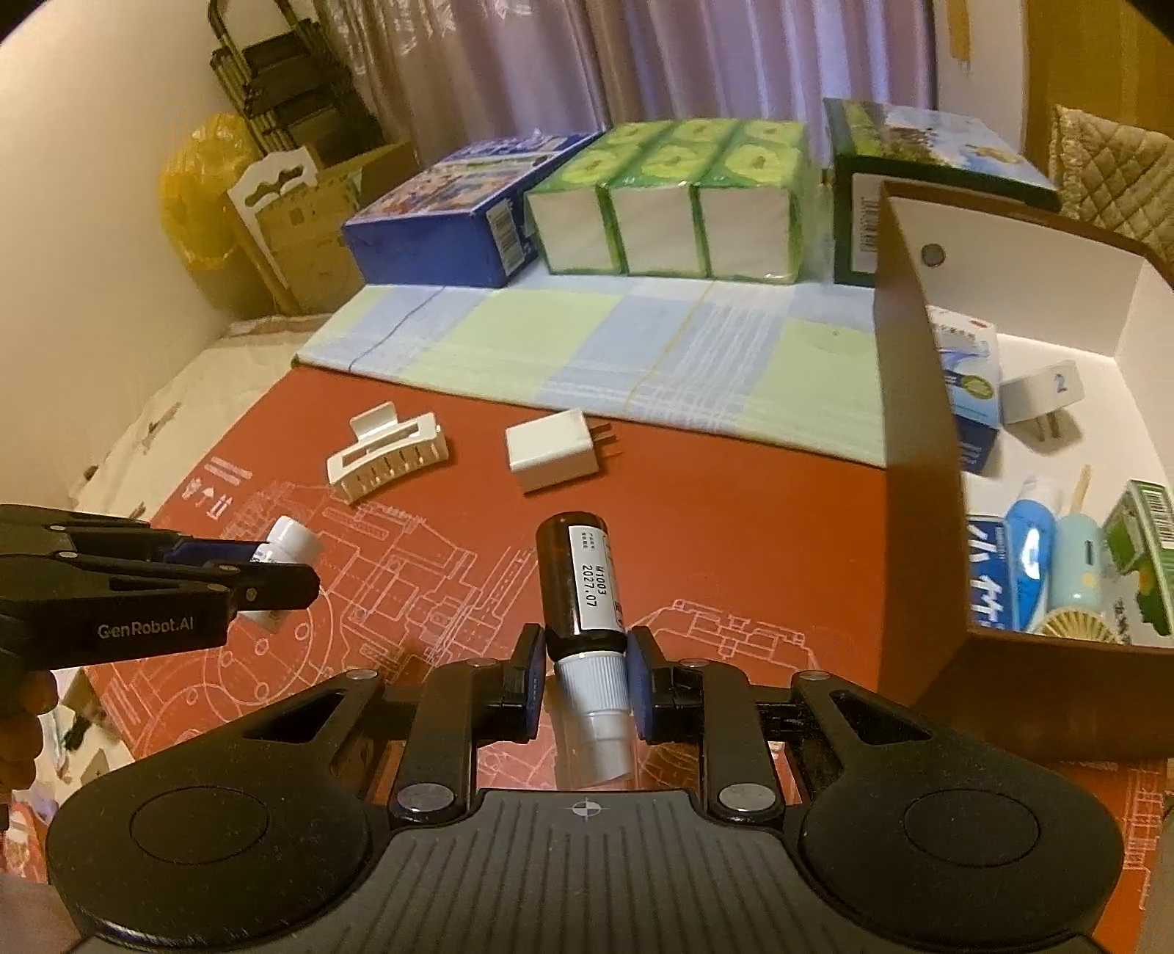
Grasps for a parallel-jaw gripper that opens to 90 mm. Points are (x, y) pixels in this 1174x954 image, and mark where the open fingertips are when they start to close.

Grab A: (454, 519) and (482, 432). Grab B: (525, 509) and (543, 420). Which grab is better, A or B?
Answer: B

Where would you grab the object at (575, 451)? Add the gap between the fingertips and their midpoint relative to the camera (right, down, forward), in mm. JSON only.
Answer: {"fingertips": [[507, 475], [605, 452]], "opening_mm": 63, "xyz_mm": [-18, -28, 342]}

